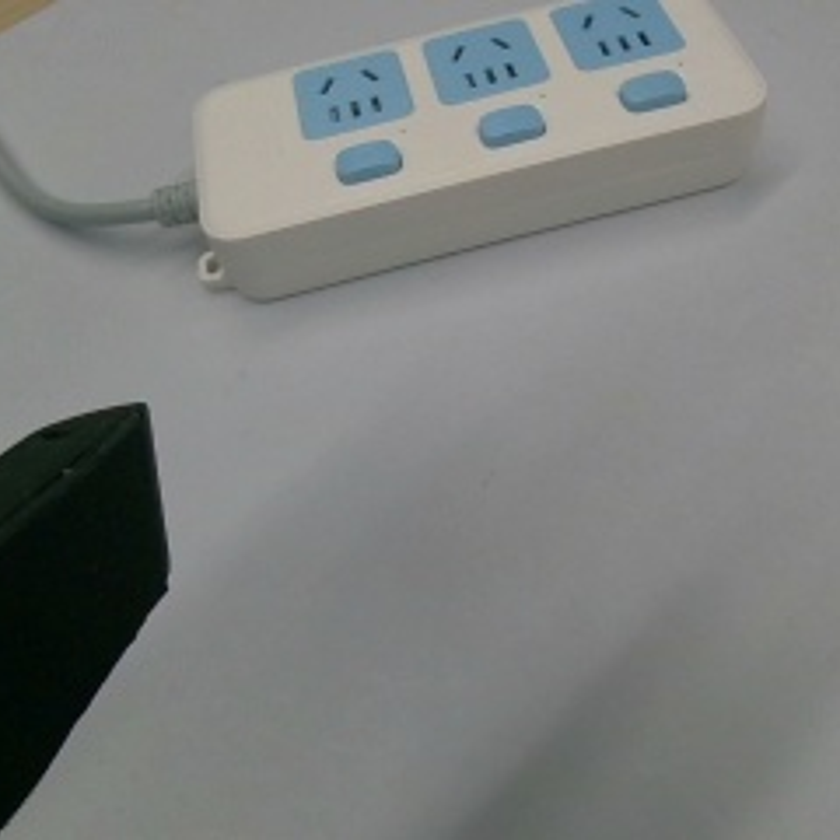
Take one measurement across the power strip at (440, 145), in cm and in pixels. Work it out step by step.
True size ≈ 16.6 cm
Edge pixels: (201, 204), (755, 68)
Size in pixels = √((755 - 201)² + (204 - 68)²) = 570 px
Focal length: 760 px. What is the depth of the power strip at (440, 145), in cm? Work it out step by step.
Distance from the camera = focal length · true size / size in pixels = 760 · 16.6 / 570 = 22.1 cm
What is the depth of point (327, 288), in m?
0.233
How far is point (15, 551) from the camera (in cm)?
6.7
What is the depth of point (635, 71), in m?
0.226
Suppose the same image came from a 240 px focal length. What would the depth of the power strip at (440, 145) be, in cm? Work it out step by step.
Distance from the camera = focal length · true size / size in pixels = 240 · 16.6 / 570 = 7.0 cm
